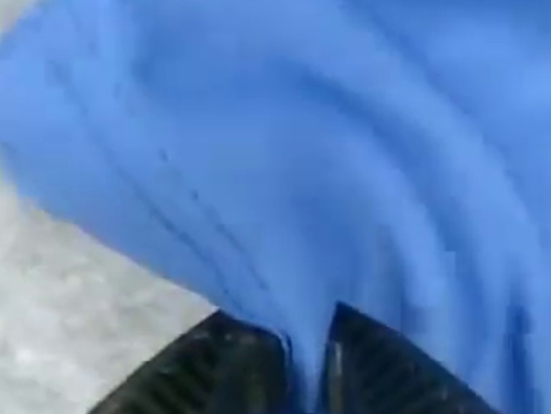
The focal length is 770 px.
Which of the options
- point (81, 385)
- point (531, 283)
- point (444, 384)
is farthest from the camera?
point (81, 385)

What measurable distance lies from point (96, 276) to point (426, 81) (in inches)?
2.99

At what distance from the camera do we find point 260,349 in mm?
124

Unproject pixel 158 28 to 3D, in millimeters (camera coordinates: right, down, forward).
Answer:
(-18, -28, 124)

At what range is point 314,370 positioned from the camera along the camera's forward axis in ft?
0.428

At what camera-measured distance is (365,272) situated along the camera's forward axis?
5.40 inches

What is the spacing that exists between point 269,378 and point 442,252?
0.122 ft

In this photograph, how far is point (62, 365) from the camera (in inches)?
6.65

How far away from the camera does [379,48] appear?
12.2 centimetres

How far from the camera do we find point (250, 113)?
5.09 inches

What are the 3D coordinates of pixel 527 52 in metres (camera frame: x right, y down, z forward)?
(0.039, -0.024, 0.118)

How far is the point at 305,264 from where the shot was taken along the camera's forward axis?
0.135 m

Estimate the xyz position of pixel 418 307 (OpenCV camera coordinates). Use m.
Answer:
(0.026, 0.018, 0.138)

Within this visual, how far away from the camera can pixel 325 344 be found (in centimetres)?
13.0

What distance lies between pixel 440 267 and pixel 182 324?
0.181 feet

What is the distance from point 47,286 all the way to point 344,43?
79 millimetres

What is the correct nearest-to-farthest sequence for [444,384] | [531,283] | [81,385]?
[444,384] → [531,283] → [81,385]

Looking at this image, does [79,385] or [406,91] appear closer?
[406,91]

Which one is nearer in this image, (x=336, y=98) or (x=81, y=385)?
(x=336, y=98)

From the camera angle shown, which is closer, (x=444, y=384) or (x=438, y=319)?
(x=444, y=384)

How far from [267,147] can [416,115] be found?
0.083 feet

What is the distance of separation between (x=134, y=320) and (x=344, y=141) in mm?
61

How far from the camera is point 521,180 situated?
5.06 inches
